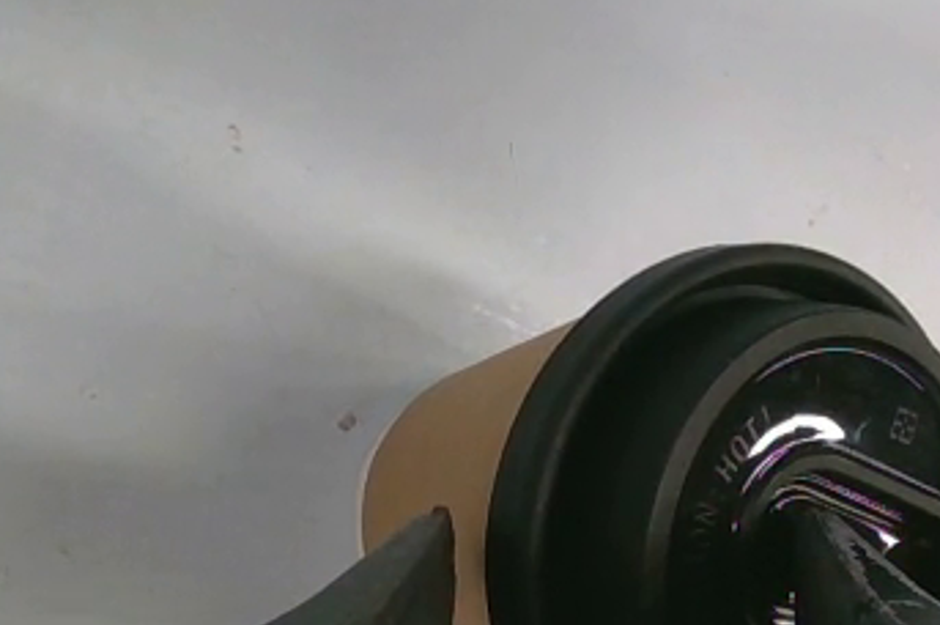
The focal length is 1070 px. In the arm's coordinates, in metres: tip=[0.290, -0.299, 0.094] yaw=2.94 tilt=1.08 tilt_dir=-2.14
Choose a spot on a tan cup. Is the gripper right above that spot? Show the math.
Tan cup: pixel (439, 453)
Where the gripper would land: (615, 541)
Gap right in the picture ≈ -0.008 m
Gap up in the picture ≈ 0.014 m
Picture right, in the arm's axes = (cos(yaw), sin(yaw)) = (cos(2.94), sin(2.94)) = (-0.980, 0.200)
Picture up, in the arm's axes = (-sin(yaw), cos(yaw)) = (-0.200, -0.980)
Move = gap right × picture right + gap up × picture up = -0.008 × (-0.980, 0.200) + 0.014 × (-0.200, -0.980) = (0.005, -0.015) m
New position = tip + move = (0.290, -0.299) + (0.005, -0.015) = (0.295, -0.314) m
Distance to move = √(0.005² + (-0.015)²) = 0.016 m
Lined up (within 0.02 m)? 0.016 < 0.02, so yes
